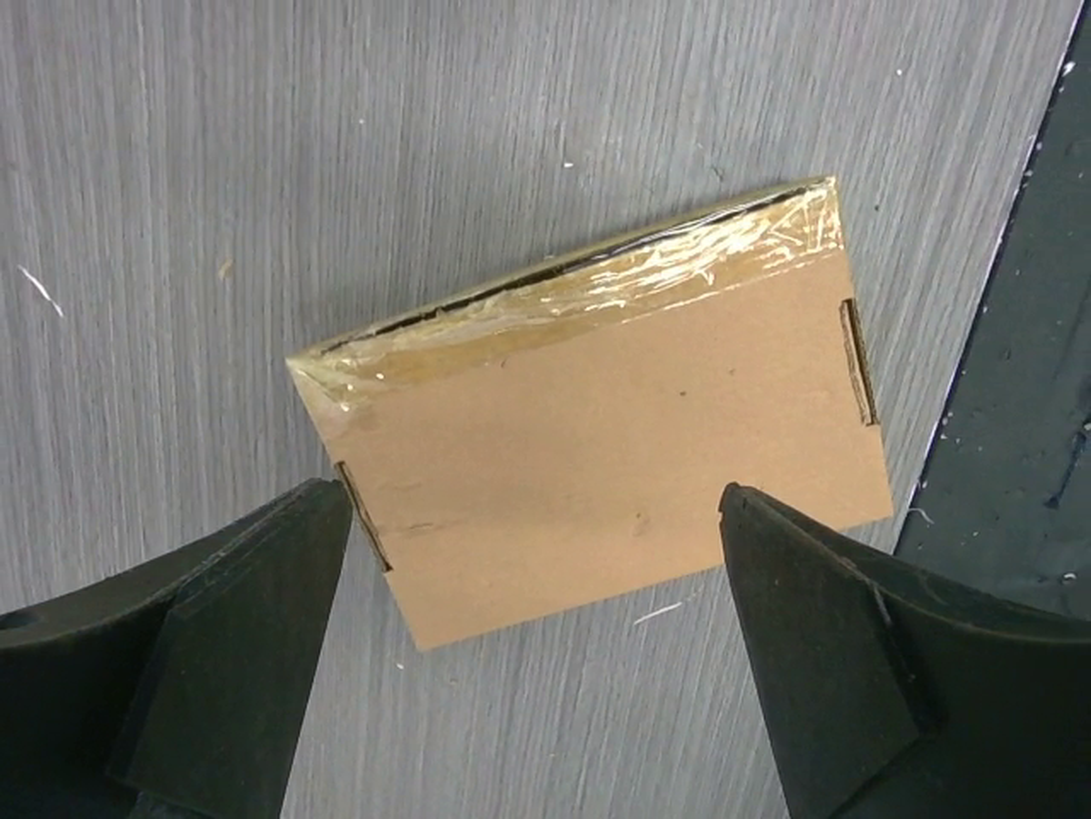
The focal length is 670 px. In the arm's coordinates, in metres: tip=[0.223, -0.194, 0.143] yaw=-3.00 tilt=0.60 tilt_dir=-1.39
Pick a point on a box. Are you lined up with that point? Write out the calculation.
Box: pixel (539, 434)
Going straight down, the gripper lands at: (540, 389)
Offset right in the image ≈ 0.000 m
Offset up in the image ≈ -0.018 m
Image right, in the arm's axes = (cos(yaw), sin(yaw)) = (cos(-3.00), sin(-3.00)) = (-0.990, -0.141)
Image up, in the arm's axes = (-sin(yaw), cos(yaw)) = (0.141, -0.990)
Move = offset right * image right + offset up * image up = 0.000 * (-0.990, -0.141) + (-0.018) * (0.141, -0.990) = (-0.003, 0.018) m
Target = tip + move = (0.223, -0.194) + (-0.003, 0.018) = (0.220, -0.176) m
Distance to move = sqrt((-0.003)^2 + 0.018^2) = 0.018 m
Lined up (within 0.02 m)? 0.018 < 0.02, so yes
